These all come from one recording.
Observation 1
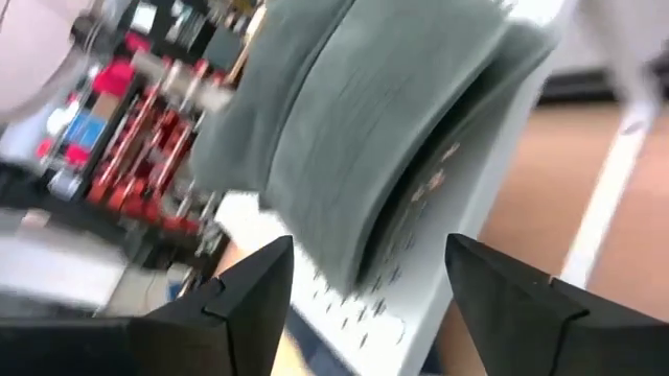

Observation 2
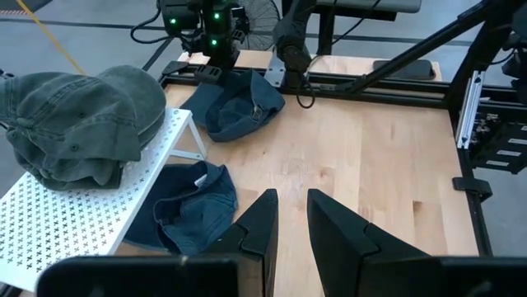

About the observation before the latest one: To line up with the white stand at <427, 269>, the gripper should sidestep right.
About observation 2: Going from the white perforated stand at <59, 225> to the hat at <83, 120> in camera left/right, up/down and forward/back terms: 1 inch right, 6 inches up and 0 inches back.
